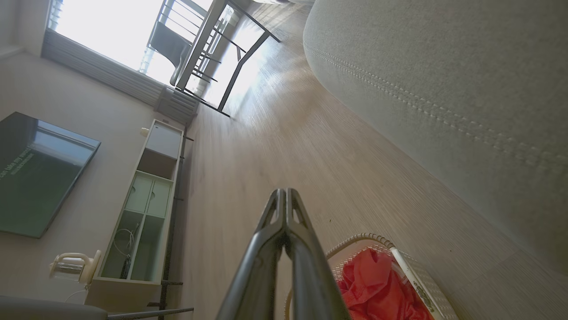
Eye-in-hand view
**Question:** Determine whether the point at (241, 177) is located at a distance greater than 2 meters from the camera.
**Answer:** No

